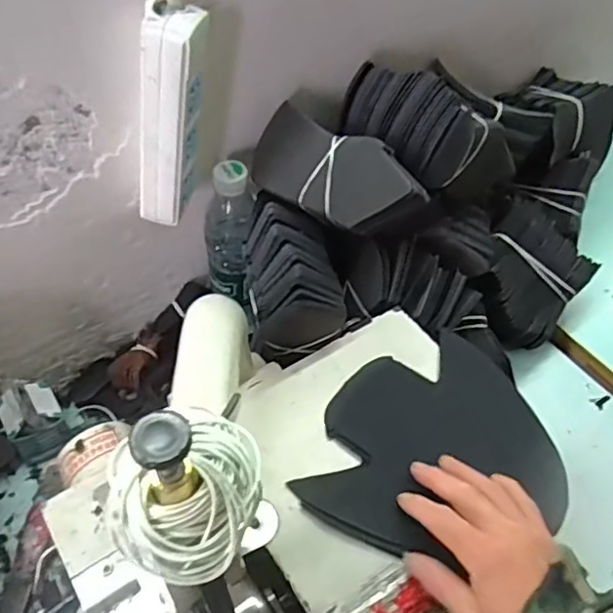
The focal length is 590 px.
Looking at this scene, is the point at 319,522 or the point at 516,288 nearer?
the point at 319,522

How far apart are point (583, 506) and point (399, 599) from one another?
0.947 ft

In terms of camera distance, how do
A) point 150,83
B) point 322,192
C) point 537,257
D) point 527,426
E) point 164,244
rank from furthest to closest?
1. point 537,257
2. point 164,244
3. point 322,192
4. point 527,426
5. point 150,83

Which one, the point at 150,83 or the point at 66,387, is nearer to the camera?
the point at 150,83

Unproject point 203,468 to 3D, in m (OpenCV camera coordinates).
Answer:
(-0.043, 0.068, 0.248)

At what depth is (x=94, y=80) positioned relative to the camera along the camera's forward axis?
44.7 centimetres

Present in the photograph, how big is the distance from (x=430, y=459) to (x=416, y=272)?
0.189 metres

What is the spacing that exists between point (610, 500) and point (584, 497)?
3.0 cm

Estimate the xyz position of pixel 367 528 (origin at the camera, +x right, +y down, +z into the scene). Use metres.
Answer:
(0.044, 0.159, 0.425)

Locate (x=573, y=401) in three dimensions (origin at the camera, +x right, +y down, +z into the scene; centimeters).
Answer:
(30.3, 10.8, 67.3)

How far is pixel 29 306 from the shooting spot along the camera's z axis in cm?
55.6

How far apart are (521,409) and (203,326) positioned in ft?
0.883

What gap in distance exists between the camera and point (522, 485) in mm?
435

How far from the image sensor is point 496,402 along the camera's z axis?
485mm

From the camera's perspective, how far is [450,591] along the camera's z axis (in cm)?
37.8

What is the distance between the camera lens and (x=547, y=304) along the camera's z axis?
675 mm

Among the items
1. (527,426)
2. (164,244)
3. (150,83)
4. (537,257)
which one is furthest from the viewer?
(537,257)

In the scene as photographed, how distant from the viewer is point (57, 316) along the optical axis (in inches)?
22.93

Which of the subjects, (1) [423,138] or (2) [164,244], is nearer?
(1) [423,138]

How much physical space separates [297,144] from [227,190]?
0.076 metres

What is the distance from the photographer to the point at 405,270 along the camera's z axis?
1.855 ft

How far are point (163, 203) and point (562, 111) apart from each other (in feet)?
1.629

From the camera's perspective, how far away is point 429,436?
0.467 meters
